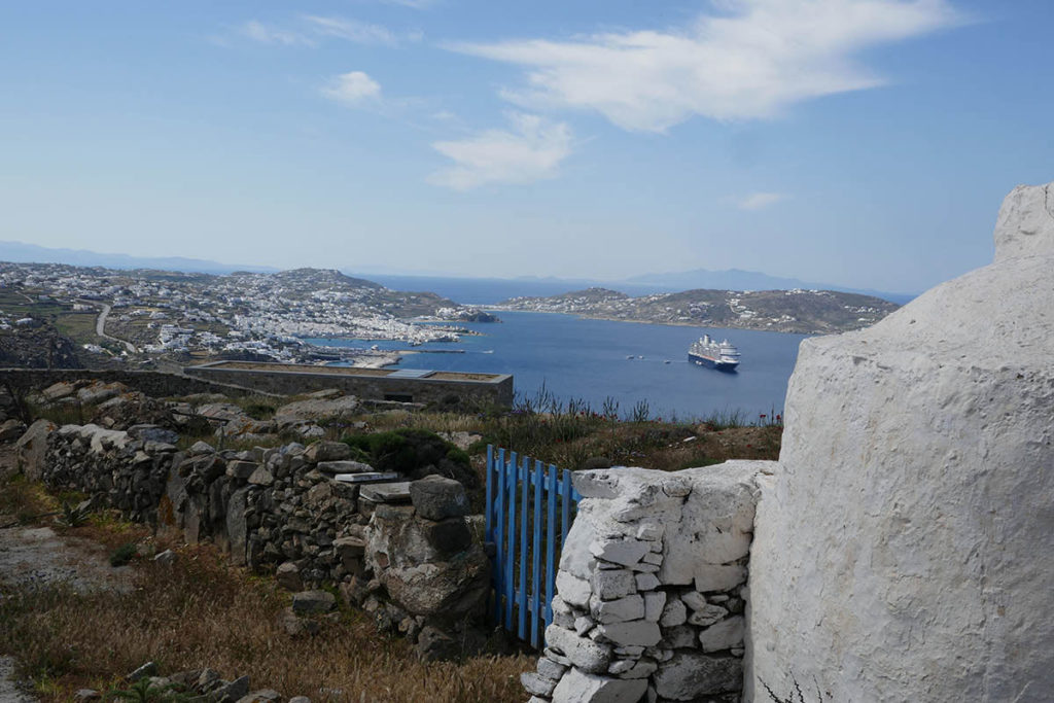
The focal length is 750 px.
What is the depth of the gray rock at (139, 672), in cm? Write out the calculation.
Edges: (127, 680), (155, 663)
Actual span: about 22.9 cm
Apparent span = sqrt((155 - 127)^2 + (680 - 663)^2) = 33 px
Depth = focal length * actual span / apparent span = 750 * 22.9 / 33 = 520.5 cm
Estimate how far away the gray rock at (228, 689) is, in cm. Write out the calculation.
Edges: (212, 700), (249, 685)
Actual span: about 26.0 cm
Apparent span = sqrt((249 - 212)^2 + (700 - 685)^2) = 40 px
Depth = focal length * actual span / apparent span = 750 * 26.0 / 40 = 487.5 cm
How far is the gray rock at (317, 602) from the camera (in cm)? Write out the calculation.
Edges: (291, 602), (337, 602)
Actual span: about 41.2 cm
Apparent span = 337 - 291 = 46 px
Depth = focal length * actual span / apparent span = 750 * 41.2 / 46 = 671.7 cm
